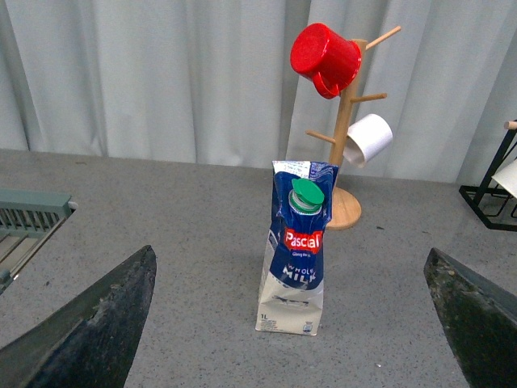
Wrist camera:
The real width of the red cup is roughly 0.093 meters.
From the image, the width of the green cap is estimated at 0.030 meters.
The camera is separated from the red cup by 0.400 meters.
A straight line from the red cup near x=325, y=58 to the green cap near x=308, y=197 would be 0.210 meters long.
The depth at the green cap is 0.288 meters.
